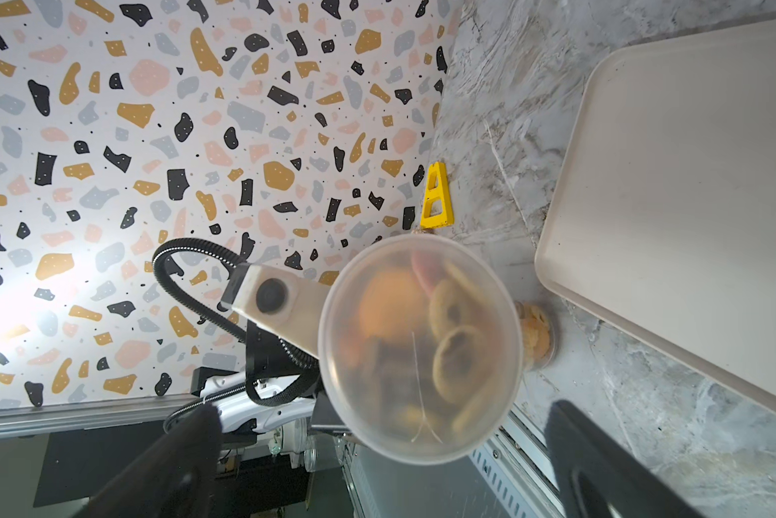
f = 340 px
Moving forward 6in along where it's aimed, does the hand stay short of the beige tray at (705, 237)? (yes/no)

Yes

How far left or right of the fingertips is the beige tray?

From here, 11.1in to the right.

